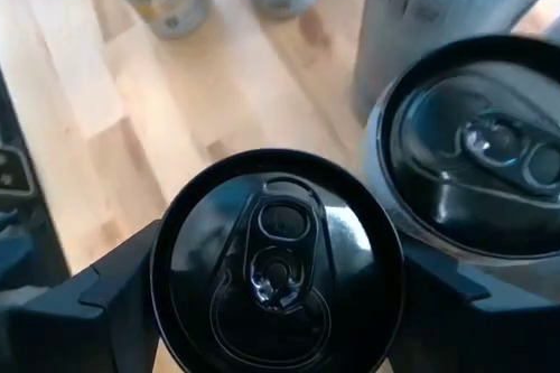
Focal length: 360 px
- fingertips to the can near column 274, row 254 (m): 0.033
